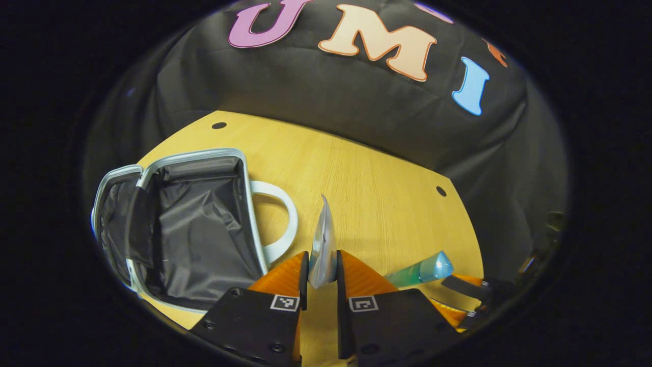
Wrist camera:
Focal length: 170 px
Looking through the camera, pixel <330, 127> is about 0.512 meters away.
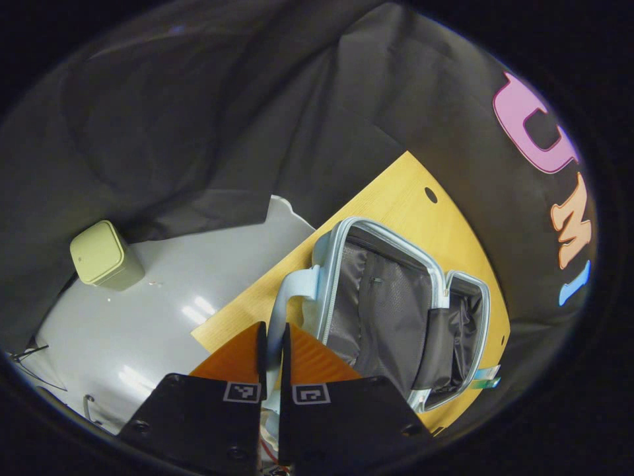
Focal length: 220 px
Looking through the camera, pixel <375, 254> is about 0.253 meters away.
